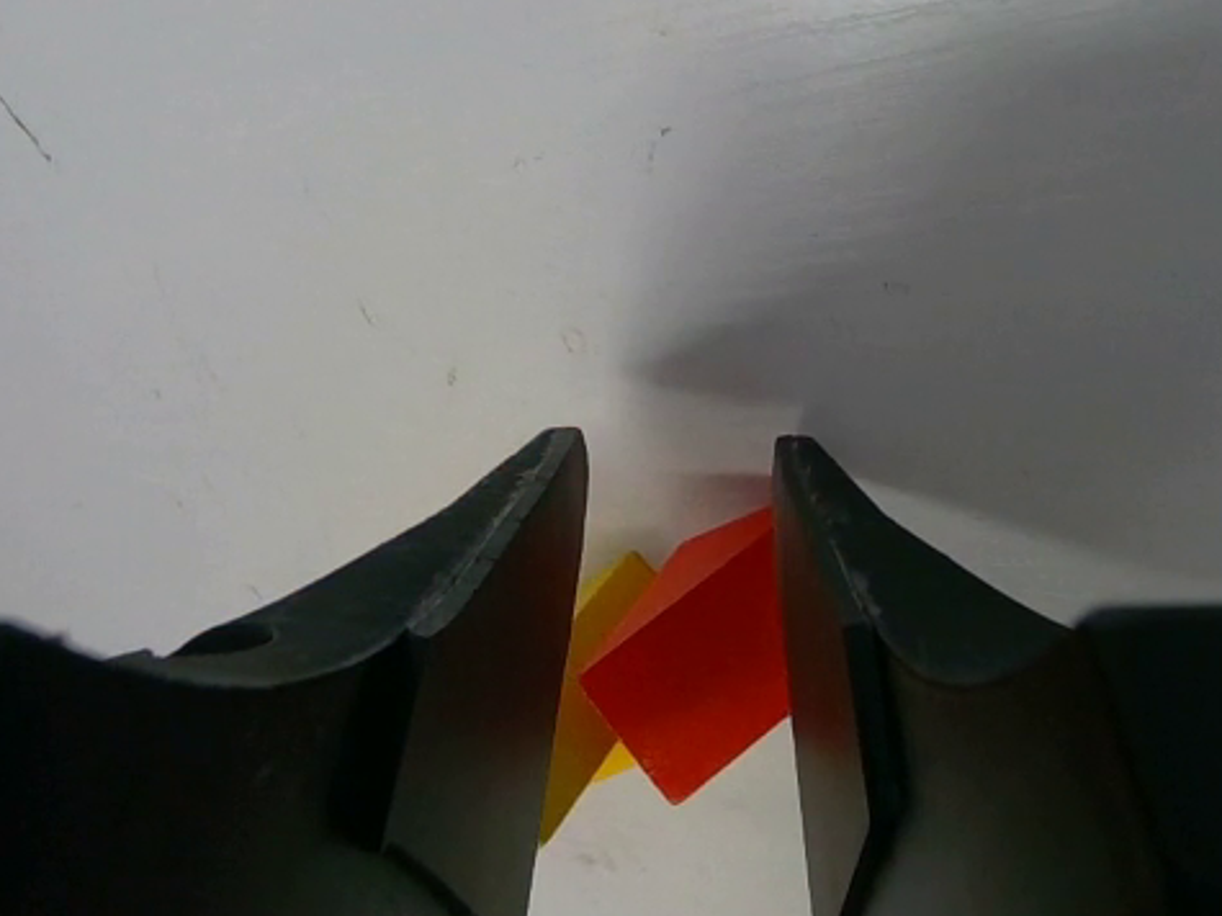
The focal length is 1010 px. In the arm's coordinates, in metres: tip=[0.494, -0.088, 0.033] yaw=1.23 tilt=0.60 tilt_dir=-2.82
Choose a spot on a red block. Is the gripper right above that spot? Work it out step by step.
Red block: pixel (688, 680)
Where the gripper would land: (706, 421)
Gap right in the image: about 0.009 m
Gap up in the image: about -0.023 m
Image right, in the arm's axes = (cos(yaw), sin(yaw)) = (cos(1.23), sin(1.23)) = (0.334, 0.942)
Image up, in the arm's axes = (-sin(yaw), cos(yaw)) = (-0.942, 0.334)
Move = gap right * image right + gap up * image up = 0.009 * (0.334, 0.942) + (-0.023) * (-0.942, 0.334) = (0.025, 0.001) m
New position = tip + move = (0.494, -0.088) + (0.025, 0.001) = (0.519, -0.087) m
Length of the move = sqrt(0.025^2 + 0.001^2) = 0.025 m
Lined up (within 0.02 m)? 0.025 >= 0.02, so no
